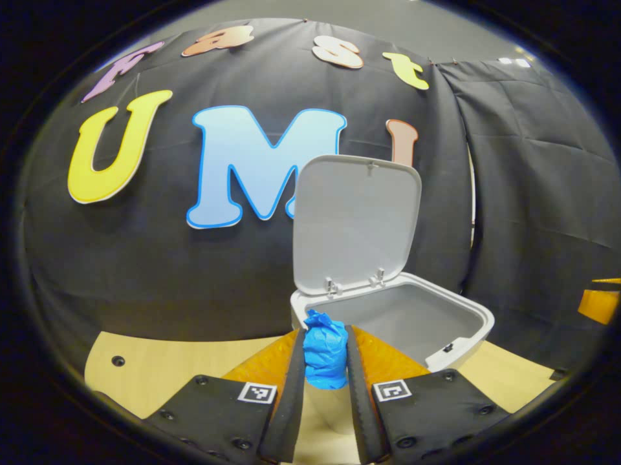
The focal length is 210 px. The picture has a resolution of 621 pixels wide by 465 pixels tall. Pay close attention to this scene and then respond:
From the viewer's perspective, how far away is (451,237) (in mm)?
641

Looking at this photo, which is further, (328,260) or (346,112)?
(346,112)

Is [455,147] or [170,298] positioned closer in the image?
[170,298]

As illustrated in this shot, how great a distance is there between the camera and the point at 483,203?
55.4 centimetres

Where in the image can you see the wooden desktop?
(167,369)

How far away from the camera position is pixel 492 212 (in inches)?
20.60

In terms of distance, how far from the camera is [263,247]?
18.05 inches

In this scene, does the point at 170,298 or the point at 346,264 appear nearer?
the point at 346,264

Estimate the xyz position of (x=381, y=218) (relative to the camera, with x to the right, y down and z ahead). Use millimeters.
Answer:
(107, -24, 299)

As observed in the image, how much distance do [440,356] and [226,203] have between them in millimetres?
453

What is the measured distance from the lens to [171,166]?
0.363 m

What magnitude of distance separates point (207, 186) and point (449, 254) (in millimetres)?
821

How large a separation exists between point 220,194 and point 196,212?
0.068 m

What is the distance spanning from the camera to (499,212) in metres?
0.494

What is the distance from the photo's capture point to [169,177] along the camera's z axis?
1.203 ft

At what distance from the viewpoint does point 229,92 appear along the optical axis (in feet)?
1.185

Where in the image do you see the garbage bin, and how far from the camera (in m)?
(426, 323), 0.269 m

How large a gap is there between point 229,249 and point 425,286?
0.400 metres

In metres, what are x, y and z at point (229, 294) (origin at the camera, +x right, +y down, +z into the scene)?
(-0.202, 0.172, 0.462)

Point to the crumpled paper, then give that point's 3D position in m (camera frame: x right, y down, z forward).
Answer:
(324,349), at (0.007, 0.078, 0.103)
